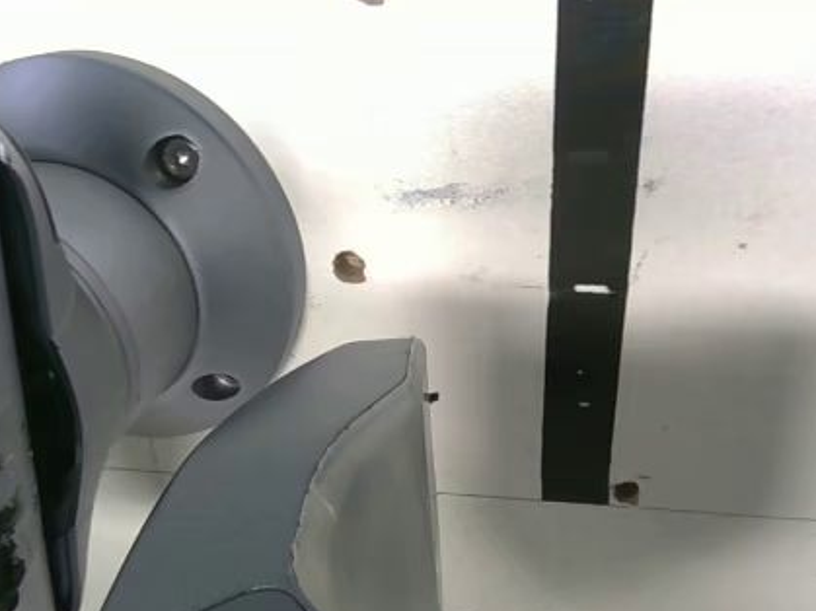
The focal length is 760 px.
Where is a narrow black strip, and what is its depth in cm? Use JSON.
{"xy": [596, 242], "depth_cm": 18.6}
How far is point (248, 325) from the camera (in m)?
0.200
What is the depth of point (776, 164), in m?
0.171
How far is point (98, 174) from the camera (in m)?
0.180
